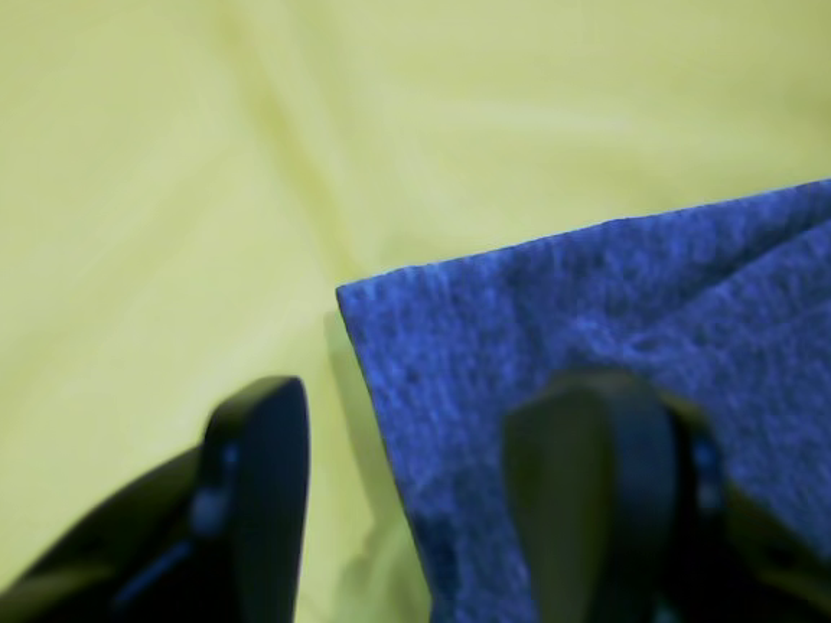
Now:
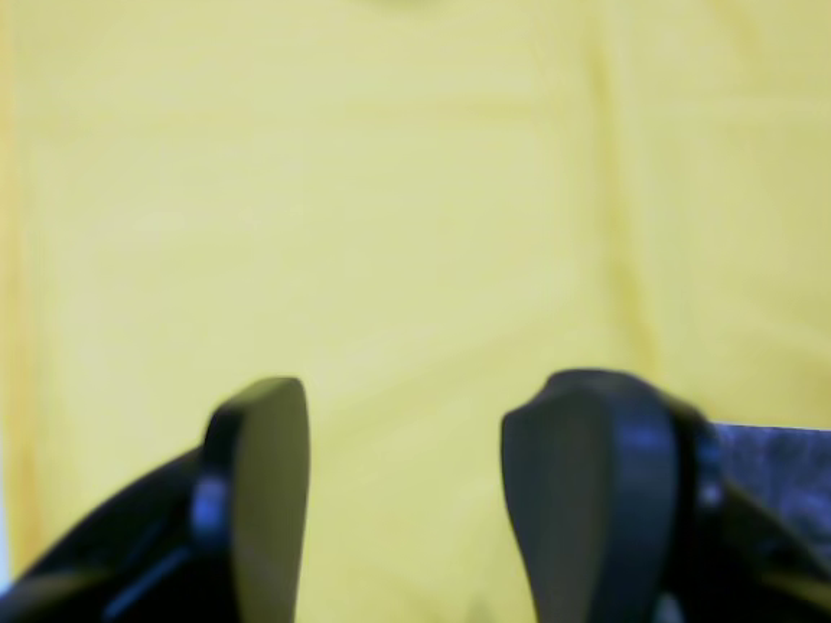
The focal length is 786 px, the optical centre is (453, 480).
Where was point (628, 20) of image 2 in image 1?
out of view
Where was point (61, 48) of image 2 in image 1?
out of view
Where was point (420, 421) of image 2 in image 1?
[74, 366]
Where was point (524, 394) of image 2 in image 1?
[192, 293]
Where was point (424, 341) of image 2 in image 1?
[47, 263]
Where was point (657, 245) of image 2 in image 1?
[305, 48]
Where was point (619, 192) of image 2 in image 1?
out of view
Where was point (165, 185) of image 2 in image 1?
out of view
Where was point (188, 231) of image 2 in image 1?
out of view
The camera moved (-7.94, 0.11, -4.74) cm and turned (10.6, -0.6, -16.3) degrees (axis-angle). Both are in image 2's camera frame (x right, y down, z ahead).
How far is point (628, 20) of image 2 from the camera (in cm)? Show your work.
In image 1: out of view, so can't triangulate
Estimated depth ≈ 27.9 cm
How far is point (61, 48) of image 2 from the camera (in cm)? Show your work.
In image 1: out of view, so can't triangulate
Estimated depth ≈ 26.4 cm
